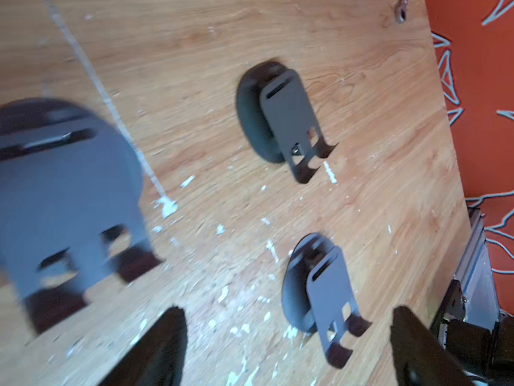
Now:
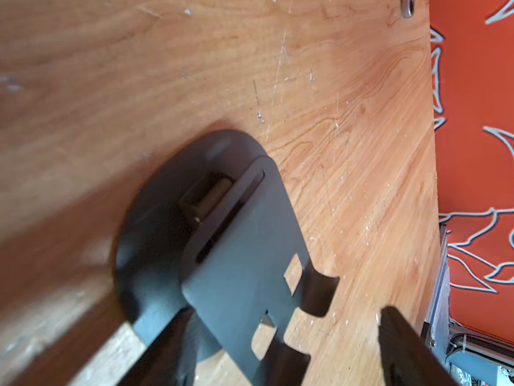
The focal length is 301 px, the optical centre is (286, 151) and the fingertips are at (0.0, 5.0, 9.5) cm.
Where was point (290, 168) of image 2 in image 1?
[312, 92]
